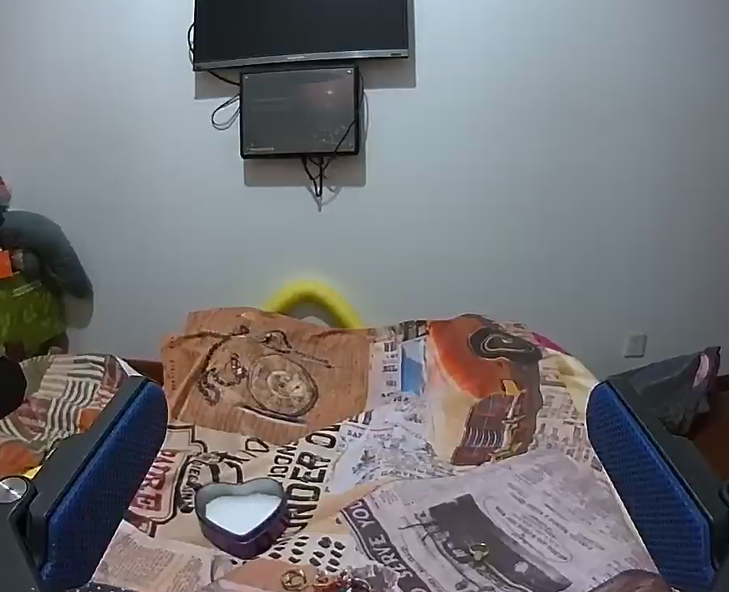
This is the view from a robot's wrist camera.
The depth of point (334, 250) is 1.70 m.
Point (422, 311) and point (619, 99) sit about 1.03 m from each other.
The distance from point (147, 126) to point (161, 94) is 0.13 m.
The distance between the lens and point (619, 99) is 1.48 m.
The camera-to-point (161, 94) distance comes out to 1.60 m.
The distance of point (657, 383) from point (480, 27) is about 1.33 m.
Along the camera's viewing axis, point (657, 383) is 1.45 m out.
